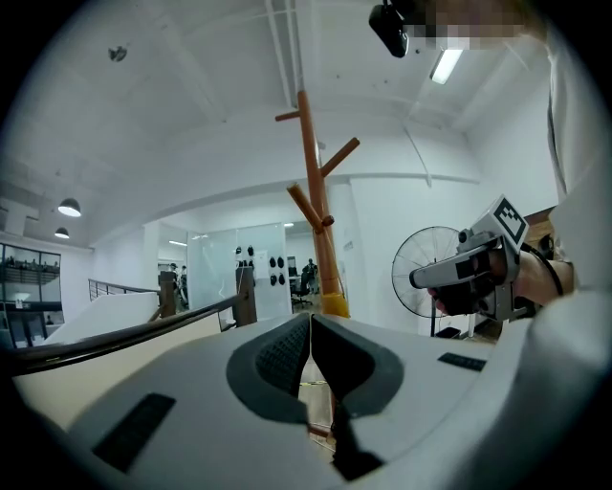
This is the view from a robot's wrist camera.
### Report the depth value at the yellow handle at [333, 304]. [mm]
217

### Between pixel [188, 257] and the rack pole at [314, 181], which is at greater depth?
pixel [188, 257]

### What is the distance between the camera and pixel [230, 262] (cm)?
342.9

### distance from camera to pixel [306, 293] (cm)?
414.4

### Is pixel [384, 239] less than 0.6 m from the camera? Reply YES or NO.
NO

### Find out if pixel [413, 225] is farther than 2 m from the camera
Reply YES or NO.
NO

